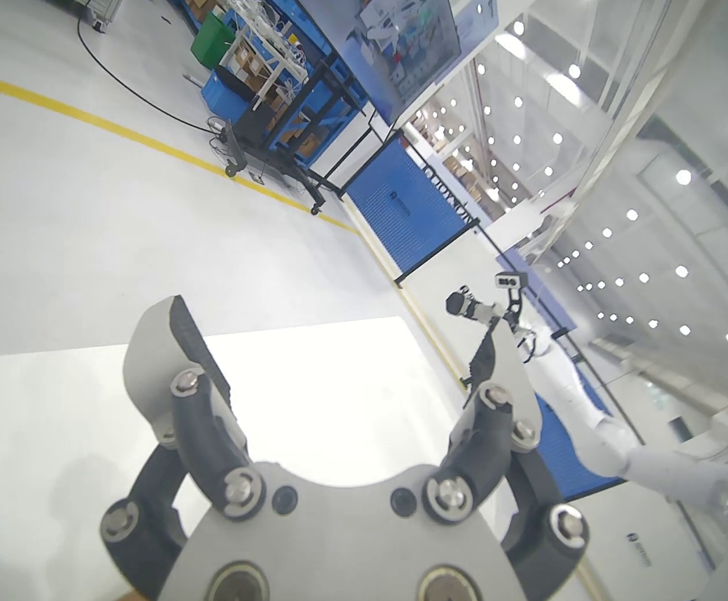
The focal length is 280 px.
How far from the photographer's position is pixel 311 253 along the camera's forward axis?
220.7 cm

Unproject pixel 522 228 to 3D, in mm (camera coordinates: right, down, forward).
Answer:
(2629, -1193, 4742)

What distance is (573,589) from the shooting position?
7.463ft

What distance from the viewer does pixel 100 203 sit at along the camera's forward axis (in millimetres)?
985

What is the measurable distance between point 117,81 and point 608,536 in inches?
219.53

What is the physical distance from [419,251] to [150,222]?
2.887 meters

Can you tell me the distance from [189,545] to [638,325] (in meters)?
7.760

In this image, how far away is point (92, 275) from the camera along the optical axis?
0.817 m

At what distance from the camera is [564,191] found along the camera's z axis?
4627 mm

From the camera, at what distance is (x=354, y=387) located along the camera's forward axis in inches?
20.48

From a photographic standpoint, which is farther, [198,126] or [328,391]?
[198,126]

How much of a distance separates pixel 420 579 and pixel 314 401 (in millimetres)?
392

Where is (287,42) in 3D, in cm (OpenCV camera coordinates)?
(-60.9, -207.2, 212.0)

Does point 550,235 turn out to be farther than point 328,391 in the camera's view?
Yes

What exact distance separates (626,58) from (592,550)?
5.343 m

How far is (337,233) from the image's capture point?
3.001m

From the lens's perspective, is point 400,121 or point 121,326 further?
point 400,121

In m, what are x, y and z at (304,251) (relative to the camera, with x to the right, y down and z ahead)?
(-0.462, -0.374, 2.134)

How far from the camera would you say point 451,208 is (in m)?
3.300

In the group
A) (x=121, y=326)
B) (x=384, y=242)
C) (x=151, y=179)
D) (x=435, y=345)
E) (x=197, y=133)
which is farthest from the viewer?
(x=384, y=242)

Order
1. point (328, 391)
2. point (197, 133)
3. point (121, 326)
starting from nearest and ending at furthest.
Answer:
point (328, 391) → point (121, 326) → point (197, 133)

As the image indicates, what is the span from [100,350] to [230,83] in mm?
3059

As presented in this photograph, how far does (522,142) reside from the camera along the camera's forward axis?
5109mm
